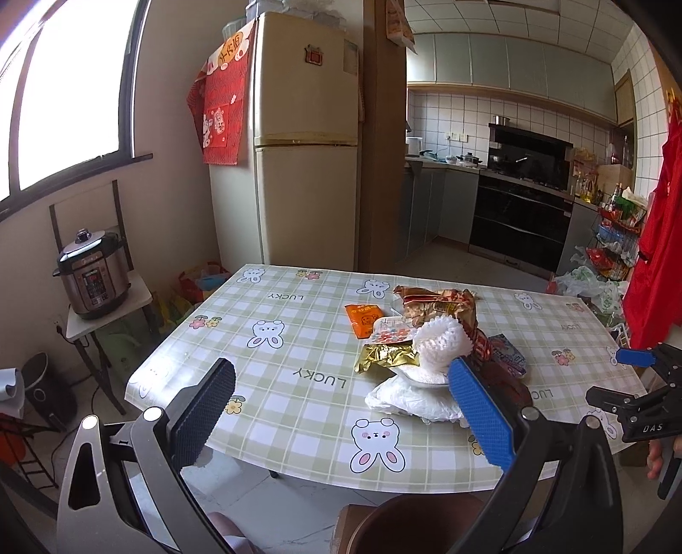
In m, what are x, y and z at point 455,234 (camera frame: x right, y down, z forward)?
(1.101, -0.462, 2.301)

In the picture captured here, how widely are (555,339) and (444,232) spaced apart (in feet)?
6.677

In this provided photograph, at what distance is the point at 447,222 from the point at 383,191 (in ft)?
4.513

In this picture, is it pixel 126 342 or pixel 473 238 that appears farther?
pixel 473 238

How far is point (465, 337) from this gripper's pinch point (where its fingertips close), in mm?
241

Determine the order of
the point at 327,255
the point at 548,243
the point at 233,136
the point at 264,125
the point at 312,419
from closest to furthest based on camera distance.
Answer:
the point at 312,419, the point at 264,125, the point at 233,136, the point at 327,255, the point at 548,243

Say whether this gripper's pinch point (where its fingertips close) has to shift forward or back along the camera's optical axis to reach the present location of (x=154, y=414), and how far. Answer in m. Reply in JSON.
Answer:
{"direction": "back", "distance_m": 0.066}

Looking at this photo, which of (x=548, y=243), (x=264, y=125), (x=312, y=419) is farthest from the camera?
(x=548, y=243)

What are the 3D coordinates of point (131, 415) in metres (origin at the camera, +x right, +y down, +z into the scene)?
(-0.867, 0.553, 0.729)

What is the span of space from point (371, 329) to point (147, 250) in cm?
112.2

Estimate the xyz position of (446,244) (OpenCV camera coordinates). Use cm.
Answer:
(104.5, -37.3, 238.4)

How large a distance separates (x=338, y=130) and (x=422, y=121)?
2.251m

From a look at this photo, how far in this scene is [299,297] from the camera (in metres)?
0.669

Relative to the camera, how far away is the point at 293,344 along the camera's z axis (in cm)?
51.1

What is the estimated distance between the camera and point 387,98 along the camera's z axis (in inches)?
37.76

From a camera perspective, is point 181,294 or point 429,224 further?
point 429,224

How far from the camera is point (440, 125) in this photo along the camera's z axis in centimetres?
238.4

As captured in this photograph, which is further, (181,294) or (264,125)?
(181,294)

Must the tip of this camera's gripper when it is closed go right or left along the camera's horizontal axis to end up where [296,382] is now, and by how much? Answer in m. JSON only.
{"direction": "left", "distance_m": 0.073}

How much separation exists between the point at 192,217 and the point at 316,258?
0.707 m

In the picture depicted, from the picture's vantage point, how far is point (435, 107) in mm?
2313

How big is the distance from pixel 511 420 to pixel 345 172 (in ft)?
3.465

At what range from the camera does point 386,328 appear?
48.1 centimetres

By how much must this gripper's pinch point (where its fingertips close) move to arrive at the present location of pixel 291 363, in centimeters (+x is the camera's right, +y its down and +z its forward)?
(-8.7, 11.4, 33.4)

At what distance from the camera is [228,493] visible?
1.851ft

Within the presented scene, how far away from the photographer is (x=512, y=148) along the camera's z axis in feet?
6.267

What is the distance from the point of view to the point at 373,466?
29.0 cm
